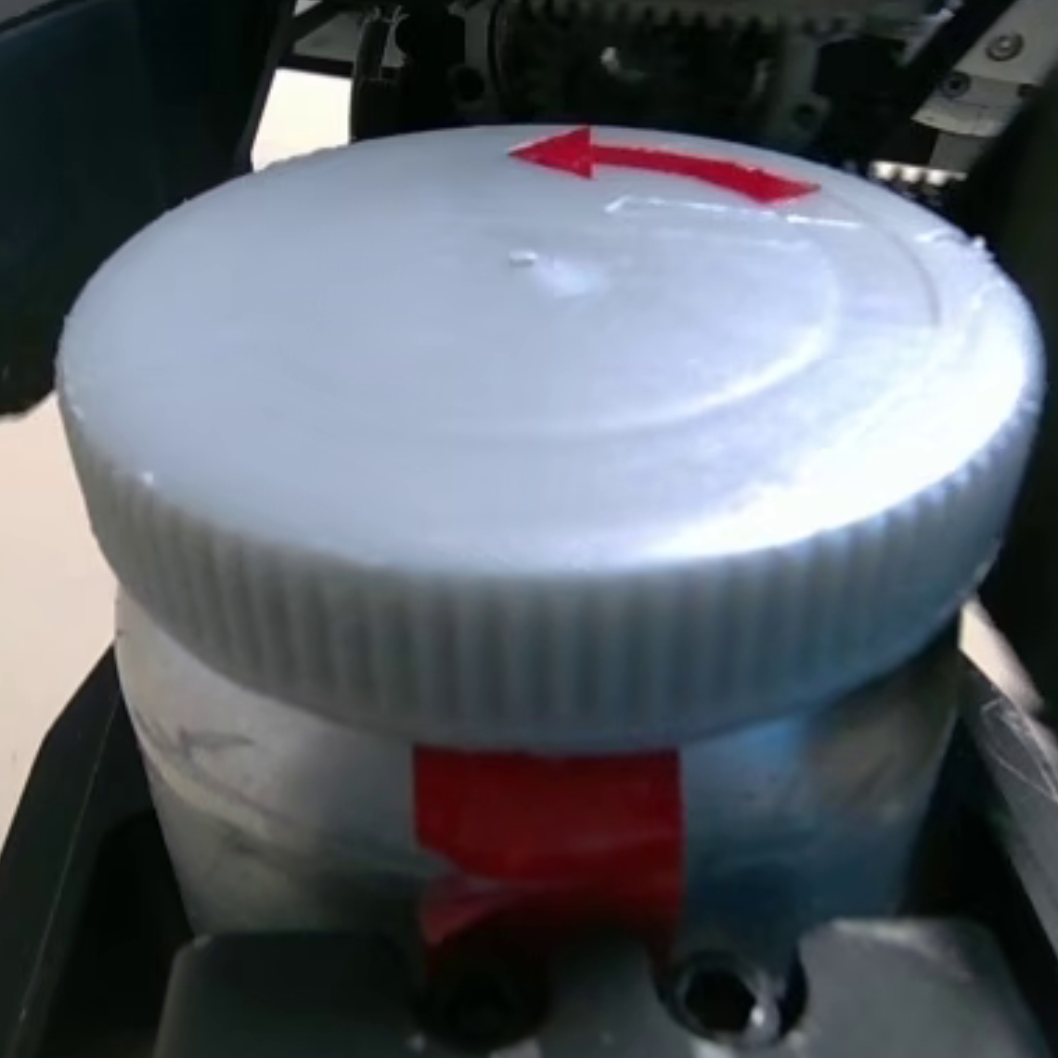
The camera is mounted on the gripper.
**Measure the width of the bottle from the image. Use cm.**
5.2

